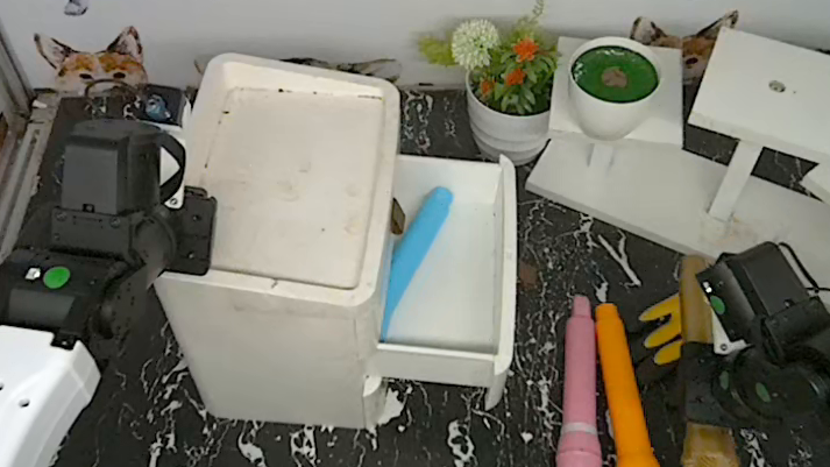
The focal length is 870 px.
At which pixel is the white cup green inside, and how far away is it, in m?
(612, 83), 0.925 m
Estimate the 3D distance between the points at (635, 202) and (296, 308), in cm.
53.6
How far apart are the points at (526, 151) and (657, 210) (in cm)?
17.7
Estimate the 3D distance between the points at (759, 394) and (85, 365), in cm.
48.4
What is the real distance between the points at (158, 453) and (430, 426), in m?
0.286
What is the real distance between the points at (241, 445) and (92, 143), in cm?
46.9
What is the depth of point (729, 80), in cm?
92.7
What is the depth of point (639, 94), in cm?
90.9
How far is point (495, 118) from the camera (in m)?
1.066
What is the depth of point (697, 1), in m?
1.173
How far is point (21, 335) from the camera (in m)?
0.497
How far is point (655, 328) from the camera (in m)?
0.983
